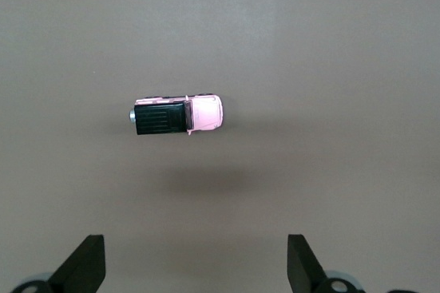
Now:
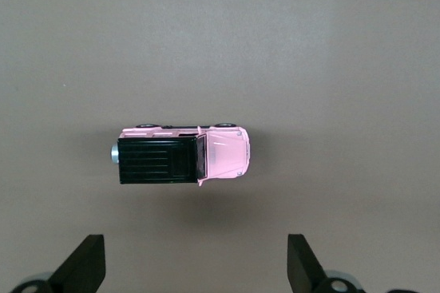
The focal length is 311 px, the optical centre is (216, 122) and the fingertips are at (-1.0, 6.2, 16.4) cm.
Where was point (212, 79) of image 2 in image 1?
[194, 63]
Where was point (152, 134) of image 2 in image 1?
[156, 102]
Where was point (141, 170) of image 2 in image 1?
[150, 125]
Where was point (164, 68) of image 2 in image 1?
[161, 57]
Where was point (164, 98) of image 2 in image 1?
[162, 78]
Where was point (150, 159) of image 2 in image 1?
[155, 117]
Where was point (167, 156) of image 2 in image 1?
[166, 115]
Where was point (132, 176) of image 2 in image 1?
[144, 129]
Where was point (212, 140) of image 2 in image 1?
[195, 104]
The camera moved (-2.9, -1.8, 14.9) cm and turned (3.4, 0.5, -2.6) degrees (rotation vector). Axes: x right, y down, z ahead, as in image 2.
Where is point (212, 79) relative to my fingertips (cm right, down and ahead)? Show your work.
Match in image 1: (194, 63)
Lens distortion: small
Without the rotation = (194, 63) rotated by (-3.4, -0.5, 2.6) degrees = (194, 81)
Parallax in x = 194 - 212 = -18 px
Pixels from centre = 194 - 216 = -22 px
Depth = (focal length * move right - pixels from centre * move ahead) / parallax = (311 * (-2.9) - (-22) * 14.9) / (-18) = (-901.9 - (-327.8)) / (-18) = -574.1 / (-18) = 31.9 cm
Right of the camera = (x - centre x) * depth / focal length = (212 - 216) * 31.9 / 311 = -0.4 cm
Down from the camera = (y - centre y) * depth / focal length = (79 - 122) * 31.9 / 311 = -4.4 cm
From the fingertips = (right, down, depth) - fingertips = (-0.4, -4.4, 31.9) - (-1.0, 6.2, 16.4) = (0.6, -10.6, 15.5) cm
Would closing now pinch that exact spot? no
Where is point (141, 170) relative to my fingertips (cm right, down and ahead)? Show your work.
Match in image 1: (150, 125)
Lens distortion: small
Without the rotation = (150, 125) rotated by (-3.4, -0.5, 2.6) degrees = (147, 140)
Parallax in y = 140 - 170 = -30 px
Pixels from centre = 140 - 122 = 18 px
Depth = (focal length * move down - pixels from centre * move ahead) / parallax = (311 * (-1.8) - 18 * 14.9) / (-30) = (-559.8 - 268.2) / (-30) = -828 / (-30) = 27.6 cm
Right of the camera = (x - centre x) * depth / focal length = (141 - 216) * 27.6 / 311 = -6.7 cm
Down from the camera = (y - centre y) * depth / focal length = (170 - 122) * 27.6 / 311 = 4.3 cm
From the fingertips = (right, down, depth) - fingertips = (-6.7, 4.3, 27.6) - (-1.0, 6.2, 16.4) = (-5.7, -1.9, 11.2) cm
Would closing now pinch that exact spot? no
